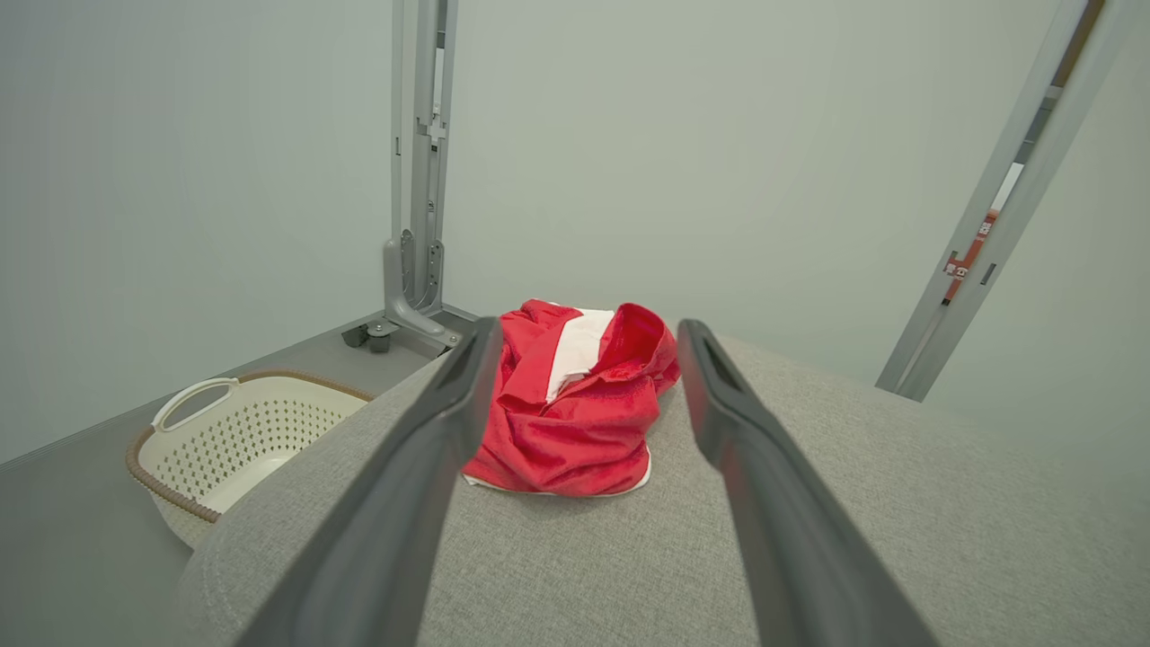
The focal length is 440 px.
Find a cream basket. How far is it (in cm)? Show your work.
Pixel: (201, 459)
Edge pixels: (153, 498), (301, 373)
Size in pixels = √((301 − 153)² + (498 − 373)²) = 194 px
True size ≈ 24.6 cm
Distance = focal length × true size / size in pixels = 440 × 24.6 / 194 = 55.8 cm
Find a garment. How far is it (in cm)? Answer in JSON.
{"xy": [605, 351], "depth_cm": 32.1}
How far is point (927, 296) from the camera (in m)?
0.70
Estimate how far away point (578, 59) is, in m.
0.81
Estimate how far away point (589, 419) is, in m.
0.28
